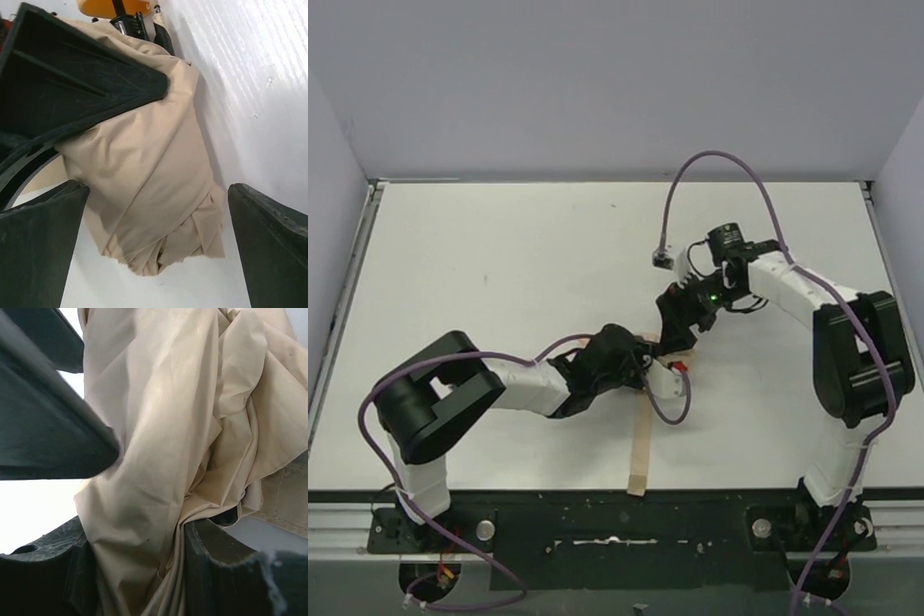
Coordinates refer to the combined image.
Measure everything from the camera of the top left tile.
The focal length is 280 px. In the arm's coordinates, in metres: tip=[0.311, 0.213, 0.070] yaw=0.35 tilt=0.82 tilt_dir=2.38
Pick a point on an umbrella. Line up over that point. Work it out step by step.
Umbrella: pixel (147, 173)
Where the gripper would land: (155, 186)
Error right in the picture ~ -0.001 m
Error up in the picture ~ 0.010 m
Picture right, in the arm's axes = (cos(yaw), sin(yaw)) = (cos(0.35), sin(0.35)) = (0.939, 0.343)
Picture up, in the arm's axes = (-sin(yaw), cos(yaw)) = (-0.343, 0.939)
Move = error right * picture right + error up * picture up = -0.001 * (0.939, 0.343) + 0.010 * (-0.343, 0.939) = (-0.004, 0.009) m
Target = tip + move = (0.311, 0.213) + (-0.004, 0.009) = (0.307, 0.222) m
Distance to move = sqrt((-0.004)**2 + 0.009**2) = 0.010 m
Lined up already (within 0.02 m)? 0.010 < 0.02, so yes
